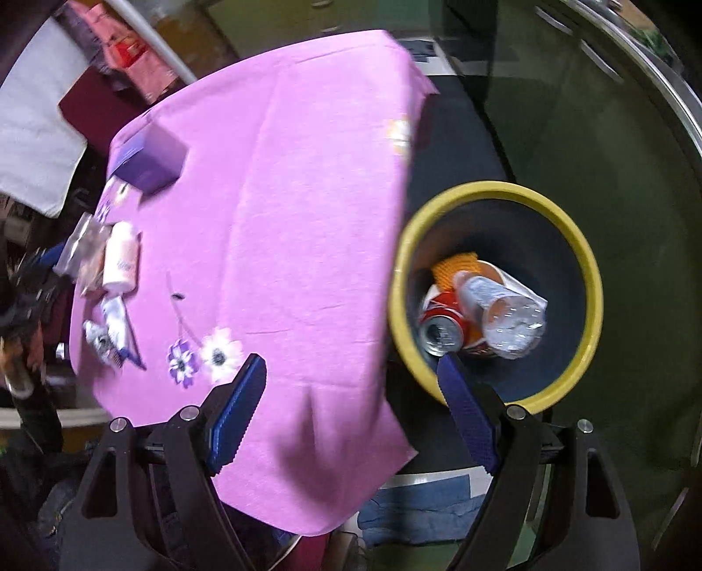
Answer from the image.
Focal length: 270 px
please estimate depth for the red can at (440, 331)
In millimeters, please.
321mm, roughly.
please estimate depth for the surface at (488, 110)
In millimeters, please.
841mm, roughly.
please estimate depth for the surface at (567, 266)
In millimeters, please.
233mm, roughly.
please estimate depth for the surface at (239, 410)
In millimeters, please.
83mm, roughly.
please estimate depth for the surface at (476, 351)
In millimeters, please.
343mm, roughly.
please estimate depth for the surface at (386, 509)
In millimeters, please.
761mm, roughly.
